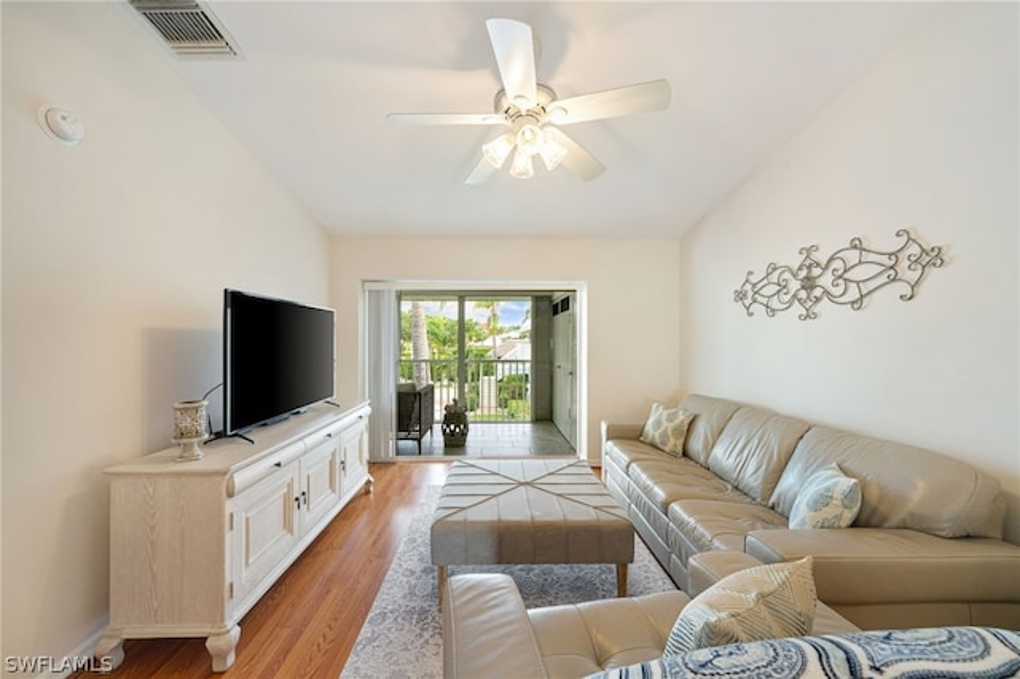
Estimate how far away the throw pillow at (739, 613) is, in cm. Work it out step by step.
Opposite edges: (674, 622), (816, 600)
Physical size ≈ 29.2 cm
Apparent size = √((816 - 674)² + (622 - 600)²) = 144 px
Focal length ≈ 410 px
Depth = focal length × physical size / apparent size = 410 × 29.2 / 144 = 83.1 cm
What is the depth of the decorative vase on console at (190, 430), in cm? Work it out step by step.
Opposite edges: (190, 400), (190, 460)
Physical size ≈ 25.5 cm
Apparent size = 460 - 400 = 60 px
Depth = focal length × physical size / apparent size = 410 × 25.5 / 60 = 174.2 cm
